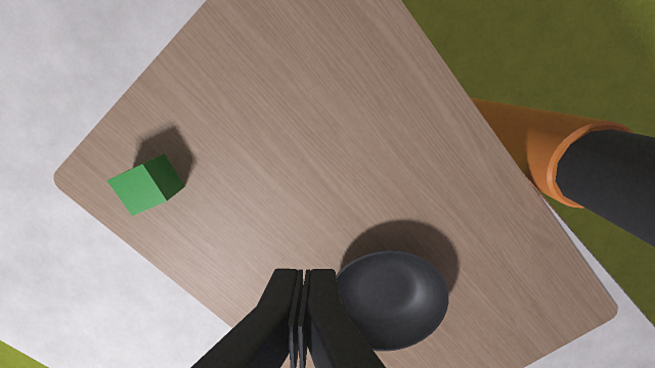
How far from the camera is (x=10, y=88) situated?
30.6 cm

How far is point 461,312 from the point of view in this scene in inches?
15.48

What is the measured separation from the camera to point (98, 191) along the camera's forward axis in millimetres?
340

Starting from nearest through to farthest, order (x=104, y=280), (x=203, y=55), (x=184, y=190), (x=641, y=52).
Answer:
(x=203, y=55), (x=184, y=190), (x=104, y=280), (x=641, y=52)

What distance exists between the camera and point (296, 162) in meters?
0.328

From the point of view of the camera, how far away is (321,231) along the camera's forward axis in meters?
0.356

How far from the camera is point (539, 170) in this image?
1.064ft

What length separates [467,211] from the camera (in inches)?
13.64

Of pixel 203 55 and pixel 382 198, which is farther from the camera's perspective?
pixel 382 198

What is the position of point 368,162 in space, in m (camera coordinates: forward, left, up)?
(0.328, -0.044, 0.023)

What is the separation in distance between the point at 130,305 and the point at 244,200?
0.212 meters

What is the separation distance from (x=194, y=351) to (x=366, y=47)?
0.432 m

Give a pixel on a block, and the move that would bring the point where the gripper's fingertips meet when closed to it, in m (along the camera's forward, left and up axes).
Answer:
(146, 185), offset (0.185, 0.163, 0.035)

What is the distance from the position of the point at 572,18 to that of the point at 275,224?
0.974 meters

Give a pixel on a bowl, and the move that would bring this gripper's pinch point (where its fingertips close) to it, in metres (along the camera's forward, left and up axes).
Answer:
[393, 297], offset (0.272, -0.089, -0.103)

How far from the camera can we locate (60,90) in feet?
1.005

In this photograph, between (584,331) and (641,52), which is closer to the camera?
(584,331)

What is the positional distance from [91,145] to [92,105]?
41mm

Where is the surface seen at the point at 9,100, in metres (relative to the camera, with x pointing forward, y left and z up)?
(0.310, 0.316, 0.083)
